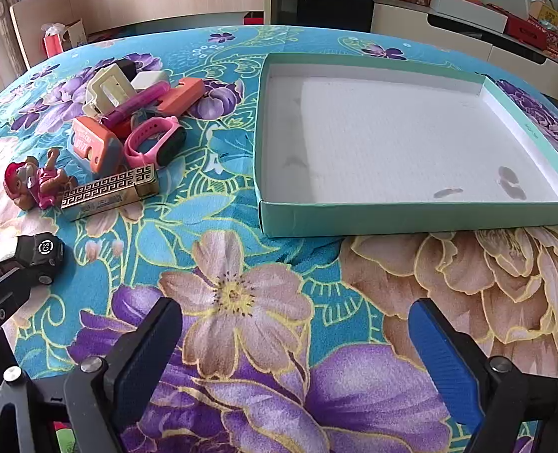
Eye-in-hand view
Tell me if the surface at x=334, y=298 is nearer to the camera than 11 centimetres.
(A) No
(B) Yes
(A) No
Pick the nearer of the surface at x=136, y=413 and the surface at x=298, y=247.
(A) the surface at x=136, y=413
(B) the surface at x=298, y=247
(A) the surface at x=136, y=413
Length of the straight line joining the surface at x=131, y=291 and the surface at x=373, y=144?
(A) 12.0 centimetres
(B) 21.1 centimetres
(B) 21.1 centimetres
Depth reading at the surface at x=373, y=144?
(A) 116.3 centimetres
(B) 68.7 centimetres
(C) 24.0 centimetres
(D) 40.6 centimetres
(C) 24.0 centimetres
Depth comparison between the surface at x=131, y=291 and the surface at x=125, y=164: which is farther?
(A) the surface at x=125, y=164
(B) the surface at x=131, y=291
(A) the surface at x=125, y=164
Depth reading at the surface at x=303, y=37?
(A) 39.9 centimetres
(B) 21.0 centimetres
(A) 39.9 centimetres
